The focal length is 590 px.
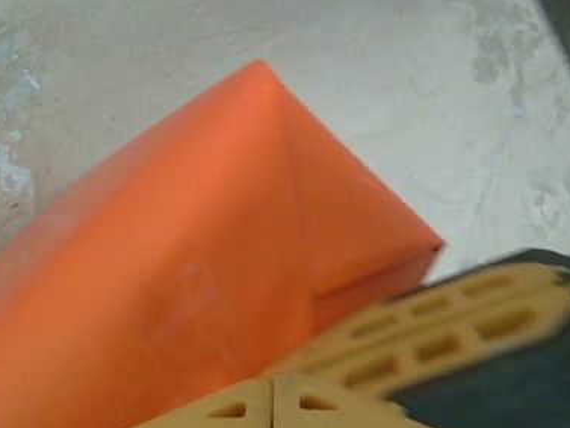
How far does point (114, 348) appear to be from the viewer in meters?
0.101

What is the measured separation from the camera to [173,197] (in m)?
0.114

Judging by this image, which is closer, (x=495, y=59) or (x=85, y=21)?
(x=85, y=21)

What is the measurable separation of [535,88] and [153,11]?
0.363 meters

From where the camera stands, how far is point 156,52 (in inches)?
11.37

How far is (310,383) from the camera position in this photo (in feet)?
0.287

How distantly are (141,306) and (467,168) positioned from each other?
0.371 metres

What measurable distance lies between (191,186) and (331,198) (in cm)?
3.6

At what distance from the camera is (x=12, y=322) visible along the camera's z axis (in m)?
0.102

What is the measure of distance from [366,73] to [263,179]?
27.6 cm

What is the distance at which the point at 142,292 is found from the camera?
0.346ft

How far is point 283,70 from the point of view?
0.338 meters

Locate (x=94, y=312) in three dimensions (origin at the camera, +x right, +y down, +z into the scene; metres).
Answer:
(-0.033, 0.017, 0.101)

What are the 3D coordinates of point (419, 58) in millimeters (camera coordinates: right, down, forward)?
(96, -111, 419)

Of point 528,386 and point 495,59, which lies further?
point 495,59

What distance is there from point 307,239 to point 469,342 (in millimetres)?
46

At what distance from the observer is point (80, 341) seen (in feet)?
0.326

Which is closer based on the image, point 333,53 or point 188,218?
point 188,218

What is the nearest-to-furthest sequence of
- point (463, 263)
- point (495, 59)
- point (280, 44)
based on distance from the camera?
point (280, 44) < point (463, 263) < point (495, 59)

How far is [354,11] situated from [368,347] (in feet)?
1.037

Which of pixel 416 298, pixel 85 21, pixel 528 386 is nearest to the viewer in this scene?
pixel 528 386

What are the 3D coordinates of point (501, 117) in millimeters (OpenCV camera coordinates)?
(173, -78, 474)

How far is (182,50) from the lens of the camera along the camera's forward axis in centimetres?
29.8
